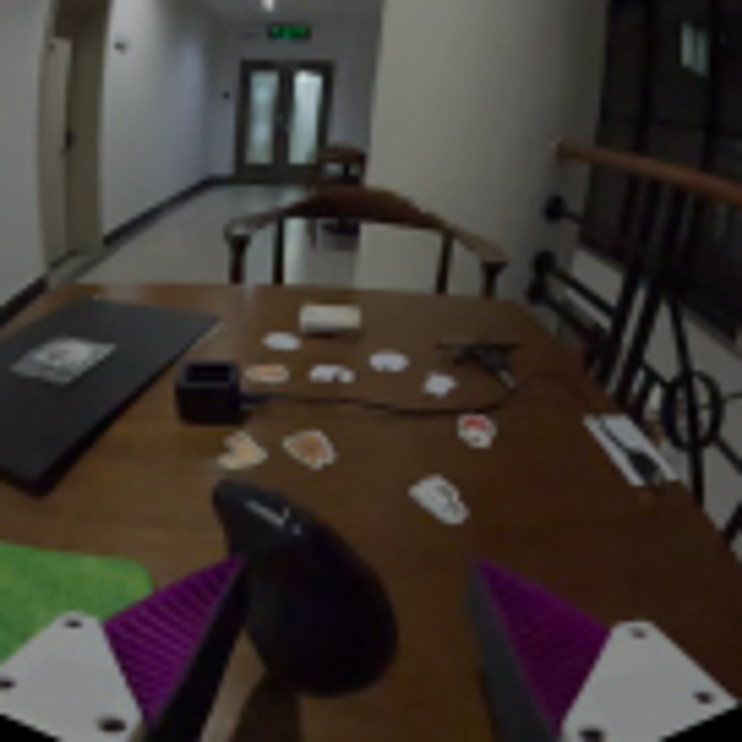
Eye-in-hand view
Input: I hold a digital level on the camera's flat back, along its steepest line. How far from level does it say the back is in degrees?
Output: 62°
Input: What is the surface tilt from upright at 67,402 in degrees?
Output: 88°
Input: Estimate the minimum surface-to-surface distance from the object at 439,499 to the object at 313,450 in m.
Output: 0.06 m
